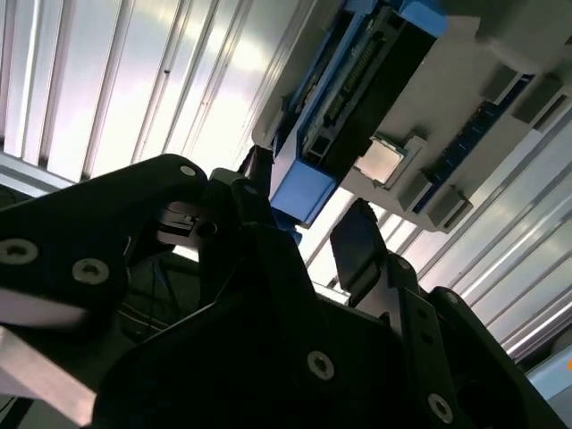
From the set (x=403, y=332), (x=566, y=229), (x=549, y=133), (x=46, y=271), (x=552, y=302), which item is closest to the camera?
(x=46, y=271)

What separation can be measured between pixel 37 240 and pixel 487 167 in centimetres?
34.4

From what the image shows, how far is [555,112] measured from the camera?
10.58 inches

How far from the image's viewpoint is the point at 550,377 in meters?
0.417

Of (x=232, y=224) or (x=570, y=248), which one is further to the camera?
(x=570, y=248)

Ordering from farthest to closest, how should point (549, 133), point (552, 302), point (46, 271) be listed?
1. point (552, 302)
2. point (549, 133)
3. point (46, 271)

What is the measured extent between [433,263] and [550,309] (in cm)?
16.6

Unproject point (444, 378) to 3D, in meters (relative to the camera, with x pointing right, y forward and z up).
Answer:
(0.034, 0.075, -0.035)

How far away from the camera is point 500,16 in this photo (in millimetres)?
140

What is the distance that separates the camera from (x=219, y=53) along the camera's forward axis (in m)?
0.282

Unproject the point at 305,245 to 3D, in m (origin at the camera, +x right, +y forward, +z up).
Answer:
(0.022, 0.378, -0.034)

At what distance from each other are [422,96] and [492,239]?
18.1 cm

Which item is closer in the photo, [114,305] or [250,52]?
[114,305]

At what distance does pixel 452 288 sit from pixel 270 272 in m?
0.383

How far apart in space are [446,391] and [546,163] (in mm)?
335

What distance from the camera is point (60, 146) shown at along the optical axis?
32.6cm

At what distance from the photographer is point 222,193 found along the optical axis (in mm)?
110

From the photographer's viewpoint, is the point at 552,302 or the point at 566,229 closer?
the point at 566,229

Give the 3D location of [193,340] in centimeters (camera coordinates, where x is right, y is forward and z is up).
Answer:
(-1.7, 6.6, -2.4)

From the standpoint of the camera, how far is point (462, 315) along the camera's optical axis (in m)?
0.106

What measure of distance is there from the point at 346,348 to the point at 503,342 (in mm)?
470

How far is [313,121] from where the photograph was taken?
168 millimetres

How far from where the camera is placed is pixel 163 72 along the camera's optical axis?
292 millimetres
